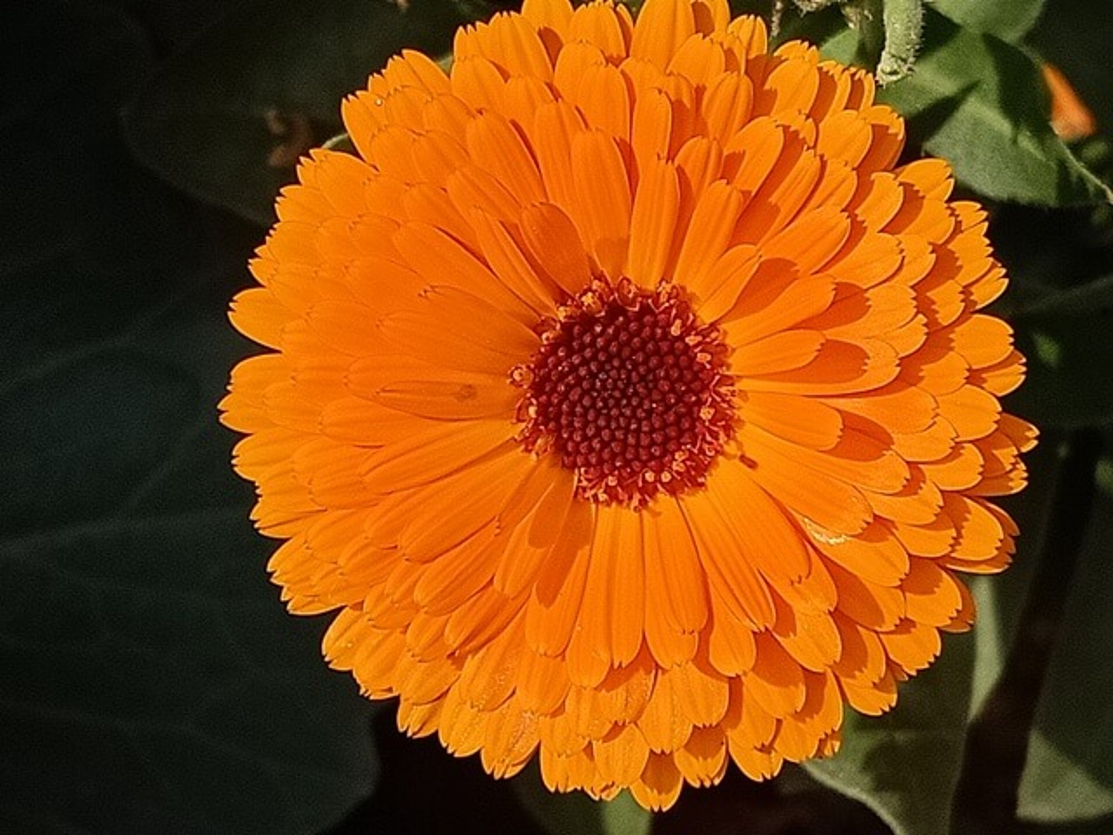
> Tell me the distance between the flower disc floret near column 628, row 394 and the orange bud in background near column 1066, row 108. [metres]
The orange bud in background near column 1066, row 108 lies at a distance from the flower disc floret near column 628, row 394 of about 0.071 metres.
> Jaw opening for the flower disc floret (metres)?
The breadth of the flower disc floret is about 0.019 metres.
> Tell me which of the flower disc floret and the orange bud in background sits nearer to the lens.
In this photo, of the flower disc floret and the orange bud in background, the one closer to the camera is the flower disc floret.
